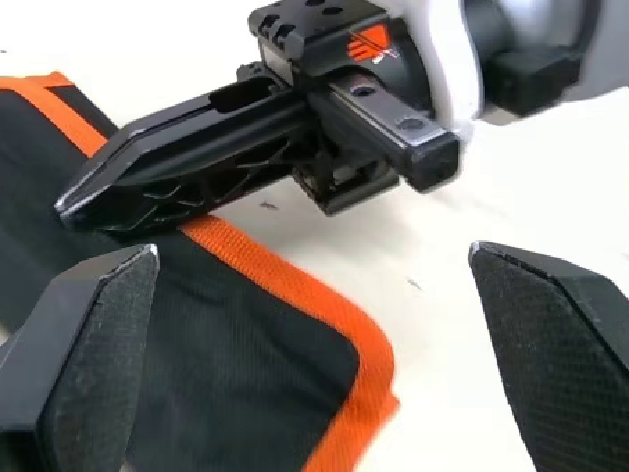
Pick the nearer of pixel 65,215 and pixel 200,257.
Answer: pixel 65,215
Tell me how far into the scene pixel 508,300 sits, measured from the camera. Measure in inches.
Answer: 3.6 inches
Relative to the camera, is pixel 136,164 nearer than pixel 133,289? Return a boolean.
Answer: false
camera to pixel 28,213 distance pls
Measure in inches.
Answer: 6.6 inches
Pixel 619,363 is less than 5 inches from camera, true? Return a boolean.
Answer: true
What is the Euclidean distance between pixel 619,363 and pixel 200,257 in inches?
Answer: 5.4 inches
